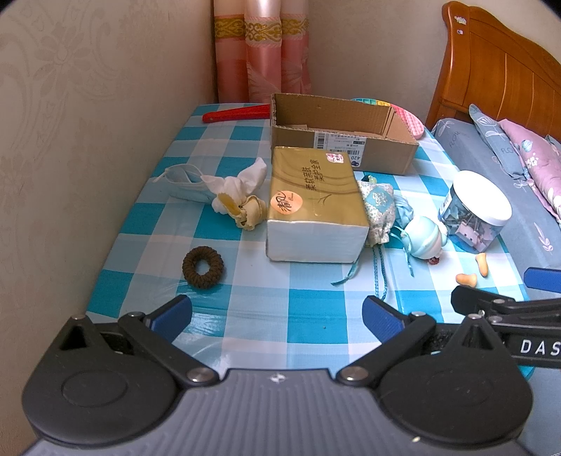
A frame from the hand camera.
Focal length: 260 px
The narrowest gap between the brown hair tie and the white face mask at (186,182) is 66 millimeters.
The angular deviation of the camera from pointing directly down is 42°.
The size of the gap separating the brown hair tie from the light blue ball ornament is 188 millimeters.
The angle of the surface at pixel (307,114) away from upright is 1°.
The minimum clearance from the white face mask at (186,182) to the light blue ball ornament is 216 millimeters.
